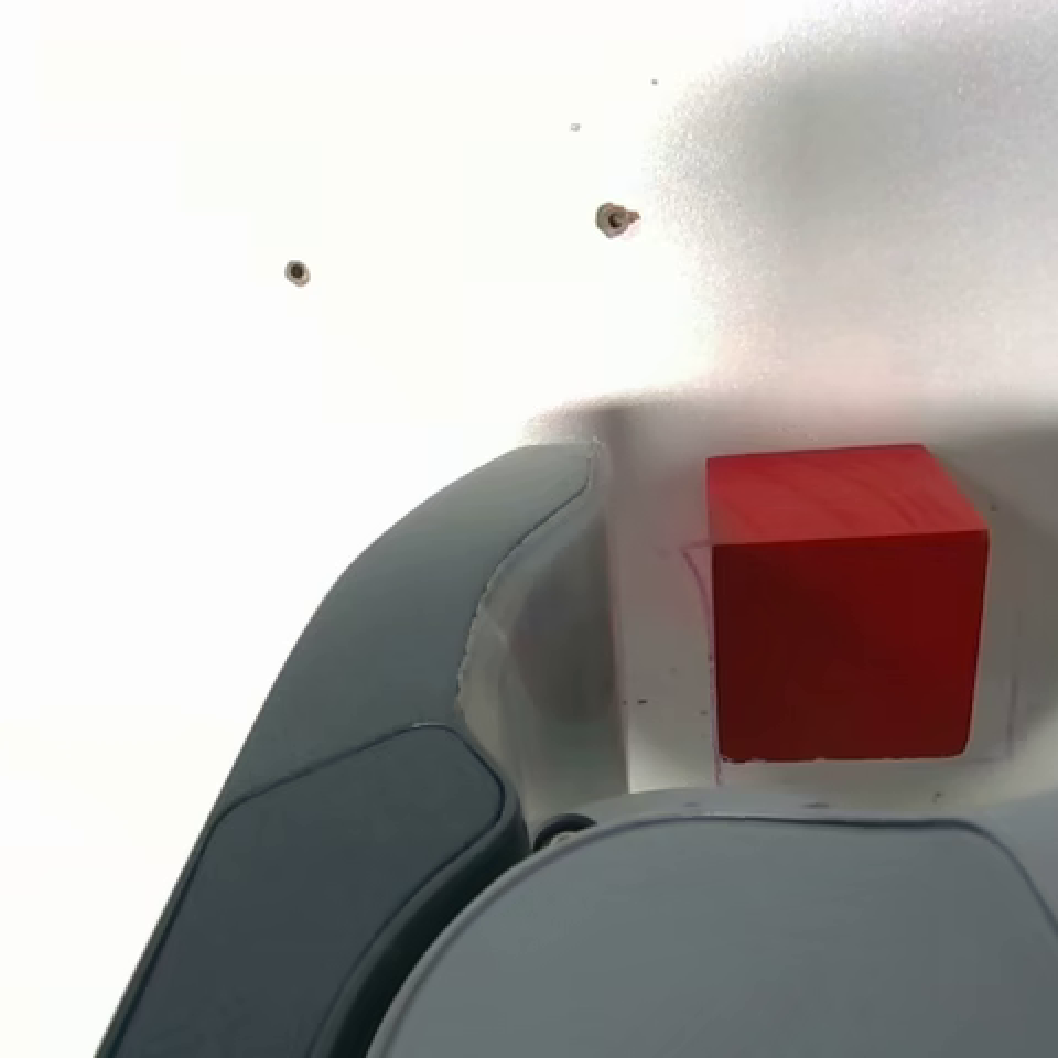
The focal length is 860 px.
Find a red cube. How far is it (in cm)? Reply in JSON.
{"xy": [847, 600], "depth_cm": 12.8}
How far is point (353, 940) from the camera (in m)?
0.060
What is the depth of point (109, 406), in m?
0.167
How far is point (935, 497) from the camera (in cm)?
13.5
